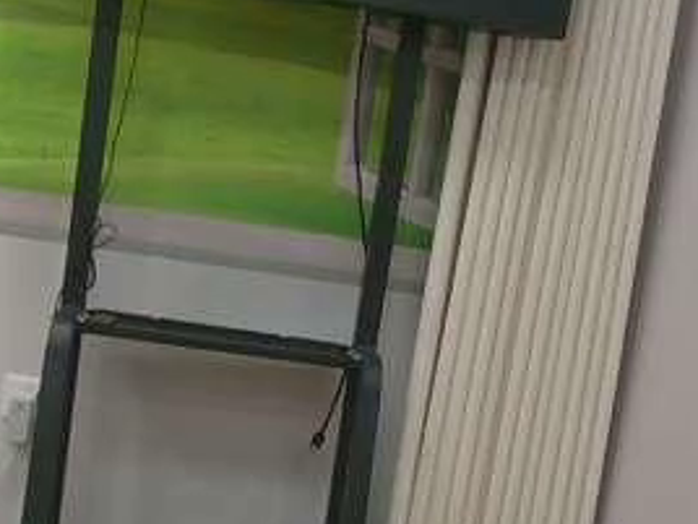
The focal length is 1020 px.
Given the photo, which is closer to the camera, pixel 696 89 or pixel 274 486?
pixel 696 89

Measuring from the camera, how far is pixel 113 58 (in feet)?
5.741

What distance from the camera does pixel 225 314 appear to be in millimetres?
1912

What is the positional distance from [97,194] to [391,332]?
59.9cm

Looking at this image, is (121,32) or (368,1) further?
(121,32)

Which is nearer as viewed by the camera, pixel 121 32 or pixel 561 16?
pixel 561 16

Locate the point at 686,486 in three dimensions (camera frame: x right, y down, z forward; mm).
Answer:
(530, 354, 1587)

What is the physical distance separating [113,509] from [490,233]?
879mm

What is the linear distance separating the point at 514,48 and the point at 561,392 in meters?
0.601

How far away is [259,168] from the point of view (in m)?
1.906

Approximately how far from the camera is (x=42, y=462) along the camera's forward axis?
1.598m

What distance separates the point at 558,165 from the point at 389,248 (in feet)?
1.065

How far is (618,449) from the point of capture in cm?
184.3

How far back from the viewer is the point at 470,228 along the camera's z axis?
5.926 feet

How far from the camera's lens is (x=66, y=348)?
1631mm

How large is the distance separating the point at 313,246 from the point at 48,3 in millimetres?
636

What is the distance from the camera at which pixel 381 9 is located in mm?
1687

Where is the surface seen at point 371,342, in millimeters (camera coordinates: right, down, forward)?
(36, 146, 1814)

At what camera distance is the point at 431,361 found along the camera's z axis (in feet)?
5.964

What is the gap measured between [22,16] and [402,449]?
102.6cm

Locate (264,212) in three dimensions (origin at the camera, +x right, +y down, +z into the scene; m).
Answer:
(-0.160, -0.087, 1.911)
